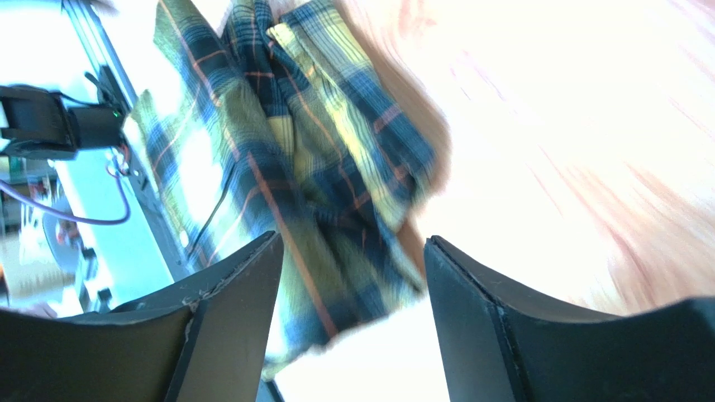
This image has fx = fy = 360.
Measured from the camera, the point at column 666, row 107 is 143 mm away.
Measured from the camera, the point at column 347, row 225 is 259 mm away.
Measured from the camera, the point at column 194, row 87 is 263 mm away.
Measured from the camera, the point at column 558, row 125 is 169 mm away.
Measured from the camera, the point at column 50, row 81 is 713 mm away.
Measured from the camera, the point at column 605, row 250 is 167 mm away.
